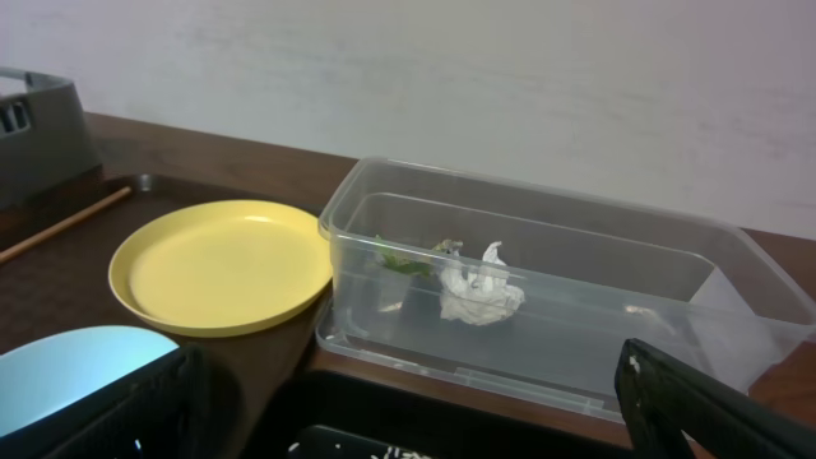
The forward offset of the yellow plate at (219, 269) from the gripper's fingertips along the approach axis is 24.5 centimeters.
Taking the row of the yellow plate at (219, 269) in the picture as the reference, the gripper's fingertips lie below it.
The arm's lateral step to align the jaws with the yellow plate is 16.6 centimeters to the left.
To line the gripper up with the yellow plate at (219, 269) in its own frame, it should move 16.6 centimeters to the left and 11.5 centimeters down.
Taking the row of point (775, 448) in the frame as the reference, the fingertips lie above it.
